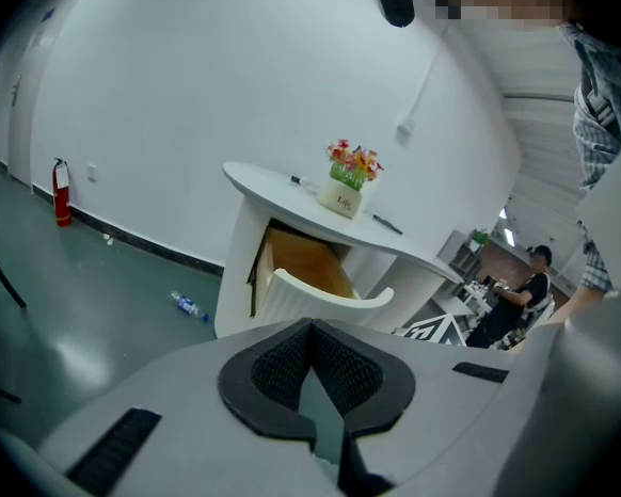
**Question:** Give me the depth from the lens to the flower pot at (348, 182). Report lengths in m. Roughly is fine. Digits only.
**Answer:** 0.40

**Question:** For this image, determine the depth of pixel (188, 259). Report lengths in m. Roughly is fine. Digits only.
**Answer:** 0.84

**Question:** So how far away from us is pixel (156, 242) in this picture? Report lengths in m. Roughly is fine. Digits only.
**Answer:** 0.76

